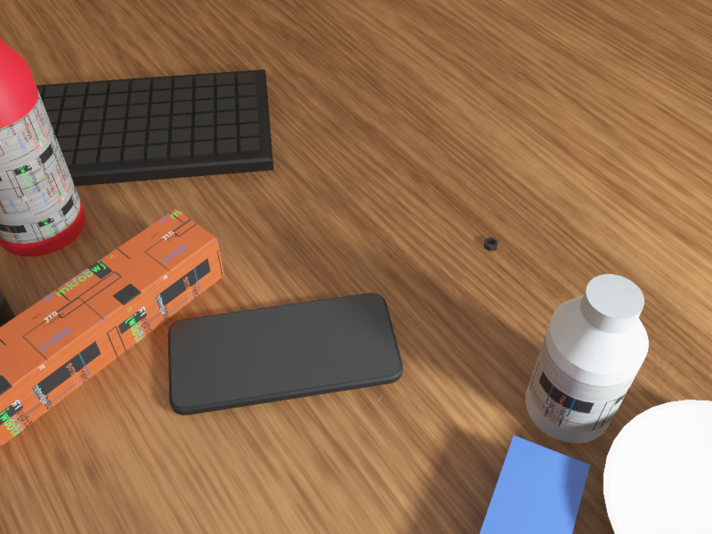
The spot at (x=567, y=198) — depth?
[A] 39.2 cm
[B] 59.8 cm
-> B
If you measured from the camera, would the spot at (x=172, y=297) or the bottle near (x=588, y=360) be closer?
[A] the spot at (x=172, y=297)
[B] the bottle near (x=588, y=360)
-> B
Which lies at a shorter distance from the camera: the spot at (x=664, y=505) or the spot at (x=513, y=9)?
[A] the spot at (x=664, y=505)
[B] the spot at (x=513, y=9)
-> A
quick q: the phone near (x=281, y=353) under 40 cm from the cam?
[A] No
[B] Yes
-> A
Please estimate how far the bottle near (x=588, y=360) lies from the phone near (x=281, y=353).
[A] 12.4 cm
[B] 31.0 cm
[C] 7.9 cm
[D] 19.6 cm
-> D
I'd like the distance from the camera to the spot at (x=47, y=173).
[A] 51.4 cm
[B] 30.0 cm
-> A
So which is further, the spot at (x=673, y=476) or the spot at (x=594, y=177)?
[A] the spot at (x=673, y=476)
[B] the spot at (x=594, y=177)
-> B
